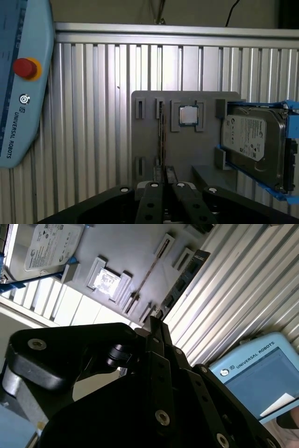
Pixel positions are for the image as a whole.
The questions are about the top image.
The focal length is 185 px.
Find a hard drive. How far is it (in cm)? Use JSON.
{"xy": [249, 140], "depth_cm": 26.6}
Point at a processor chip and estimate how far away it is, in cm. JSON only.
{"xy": [188, 115], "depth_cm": 33.7}
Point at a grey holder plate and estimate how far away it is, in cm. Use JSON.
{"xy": [147, 135], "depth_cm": 34.7}
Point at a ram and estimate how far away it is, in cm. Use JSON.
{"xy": [162, 135], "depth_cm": 34.2}
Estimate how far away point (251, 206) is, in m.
0.087
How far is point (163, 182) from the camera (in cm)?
13.0
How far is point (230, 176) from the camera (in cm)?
36.5
